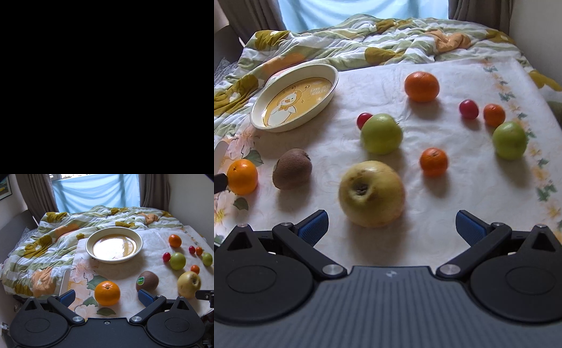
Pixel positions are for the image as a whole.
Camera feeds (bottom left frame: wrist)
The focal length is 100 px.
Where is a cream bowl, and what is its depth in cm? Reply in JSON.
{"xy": [139, 241], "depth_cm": 32.0}
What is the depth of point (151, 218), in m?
0.837
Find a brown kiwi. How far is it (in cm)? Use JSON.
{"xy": [147, 280], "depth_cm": 20.8}
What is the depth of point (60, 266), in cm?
58.2
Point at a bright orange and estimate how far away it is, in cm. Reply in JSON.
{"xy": [107, 293], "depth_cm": 19.7}
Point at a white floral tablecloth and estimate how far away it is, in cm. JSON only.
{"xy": [153, 238], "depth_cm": 36.4}
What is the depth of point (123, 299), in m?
0.228
